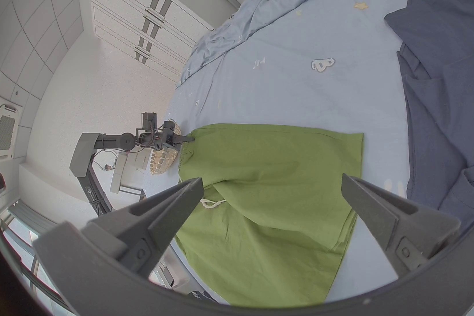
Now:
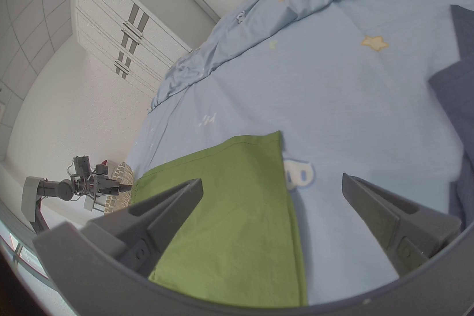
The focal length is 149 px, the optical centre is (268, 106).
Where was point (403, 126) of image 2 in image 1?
[372, 37]
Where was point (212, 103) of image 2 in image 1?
[259, 53]
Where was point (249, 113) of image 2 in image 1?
[292, 49]
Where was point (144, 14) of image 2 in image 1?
out of view
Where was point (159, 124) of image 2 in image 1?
[200, 87]
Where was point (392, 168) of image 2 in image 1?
[368, 51]
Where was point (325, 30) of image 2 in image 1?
[333, 1]
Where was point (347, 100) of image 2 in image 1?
[346, 32]
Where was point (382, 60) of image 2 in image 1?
[363, 13]
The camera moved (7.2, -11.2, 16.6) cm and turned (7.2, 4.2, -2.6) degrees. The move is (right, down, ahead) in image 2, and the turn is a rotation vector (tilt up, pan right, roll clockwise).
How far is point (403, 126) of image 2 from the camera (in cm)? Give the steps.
Same point in image 1: (372, 37)
Lens distortion: too large to triangulate
Depth by eye ~ 10.1 cm
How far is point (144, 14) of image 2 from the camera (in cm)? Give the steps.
Same point in image 1: out of view, so can't triangulate
Depth by eye ~ 85.4 cm
